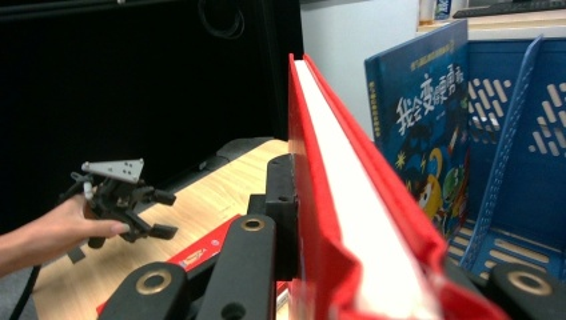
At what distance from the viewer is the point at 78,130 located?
4.068 ft

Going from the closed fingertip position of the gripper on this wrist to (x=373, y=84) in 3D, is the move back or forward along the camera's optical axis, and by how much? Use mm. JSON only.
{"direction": "forward", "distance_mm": 119}

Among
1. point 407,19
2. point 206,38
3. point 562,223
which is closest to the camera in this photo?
point 562,223

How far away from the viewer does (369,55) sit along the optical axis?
1.591 meters

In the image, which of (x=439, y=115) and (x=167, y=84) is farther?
(x=167, y=84)

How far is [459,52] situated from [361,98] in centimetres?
145.4

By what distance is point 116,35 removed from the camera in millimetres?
1239

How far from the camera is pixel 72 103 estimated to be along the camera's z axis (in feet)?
3.935

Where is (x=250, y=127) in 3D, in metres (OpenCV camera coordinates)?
(-0.218, -0.225, 2.000)

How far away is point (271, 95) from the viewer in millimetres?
1765

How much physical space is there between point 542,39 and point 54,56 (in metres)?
1.438

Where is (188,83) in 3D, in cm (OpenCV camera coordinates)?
(-50.8, -41.9, 158.0)

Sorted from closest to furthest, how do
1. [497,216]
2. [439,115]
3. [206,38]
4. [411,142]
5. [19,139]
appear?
[411,142] < [439,115] < [497,216] < [19,139] < [206,38]

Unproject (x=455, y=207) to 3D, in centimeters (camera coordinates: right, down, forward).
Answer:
(24.4, 6.7, 40.5)

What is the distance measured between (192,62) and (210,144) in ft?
1.743

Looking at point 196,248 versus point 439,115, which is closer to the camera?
point 439,115

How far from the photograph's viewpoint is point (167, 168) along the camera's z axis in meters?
1.669

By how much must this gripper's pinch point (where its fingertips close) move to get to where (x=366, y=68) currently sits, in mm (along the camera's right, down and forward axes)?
(58, -79, 117)

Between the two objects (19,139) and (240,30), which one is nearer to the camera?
(19,139)

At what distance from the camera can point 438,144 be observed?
33.0cm

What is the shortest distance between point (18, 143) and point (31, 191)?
0.676ft

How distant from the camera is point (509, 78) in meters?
0.343

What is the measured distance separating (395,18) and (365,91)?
424 mm

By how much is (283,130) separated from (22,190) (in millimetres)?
1311

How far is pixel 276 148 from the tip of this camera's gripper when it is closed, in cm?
66.5

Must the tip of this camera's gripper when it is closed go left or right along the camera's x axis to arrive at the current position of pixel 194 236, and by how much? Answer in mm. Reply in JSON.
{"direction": "left", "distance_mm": 166}

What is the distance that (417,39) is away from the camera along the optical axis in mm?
268
